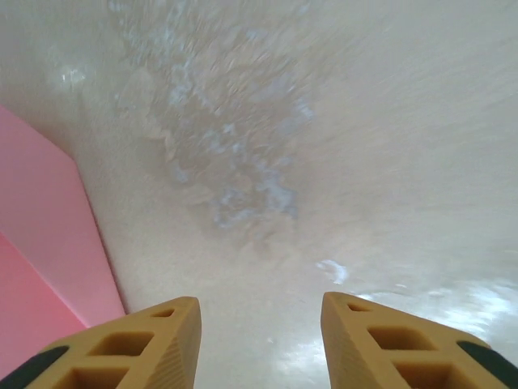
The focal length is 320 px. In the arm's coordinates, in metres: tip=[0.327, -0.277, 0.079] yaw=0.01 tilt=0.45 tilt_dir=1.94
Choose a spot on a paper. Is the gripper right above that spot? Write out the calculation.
Paper: at (40, 211)
Spot straight below the gripper: (279, 257)
Offset right in the image ≈ -0.105 m
Offset up in the image ≈ 0.023 m
Image right, in the arm's axes = (cos(yaw), sin(yaw)) = (cos(0.01), sin(0.01)) = (1.000, 0.010)
Image up, in the arm's axes = (-sin(yaw), cos(yaw)) = (-0.010, 1.000)
Move = offset right × image right + offset up × image up = -0.105 × (1.000, 0.010) + 0.023 × (-0.010, 1.000) = (-0.105, 0.022) m
Goal = tip + move = (0.327, -0.277) + (-0.105, 0.022) = (0.222, -0.255) m
Length of the move = √((-0.105)² + 0.022²) = 0.107 m
Lined up (within 0.02 m)? 0.107 ≥ 0.02, so no
